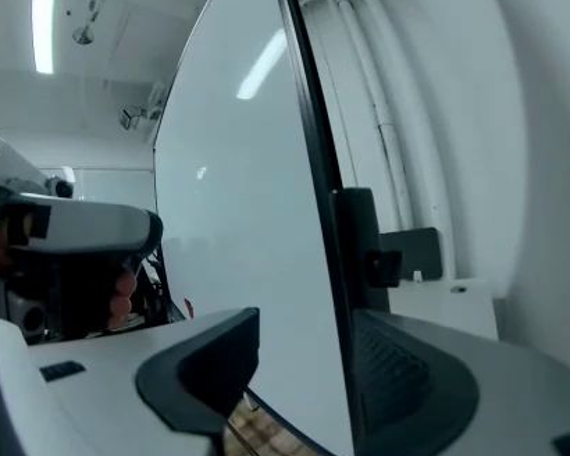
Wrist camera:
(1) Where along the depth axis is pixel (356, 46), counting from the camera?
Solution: Around 1075 mm.
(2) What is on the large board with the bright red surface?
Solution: The large board is white, not red.
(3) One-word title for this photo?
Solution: Whiteboard
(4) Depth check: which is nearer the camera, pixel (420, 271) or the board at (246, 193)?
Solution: The board at (246, 193) is the nearer one.
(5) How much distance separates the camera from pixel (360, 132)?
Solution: Its depth is about 1187 mm.
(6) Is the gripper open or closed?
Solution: It's open.
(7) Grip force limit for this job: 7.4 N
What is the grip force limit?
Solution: 7.4 N
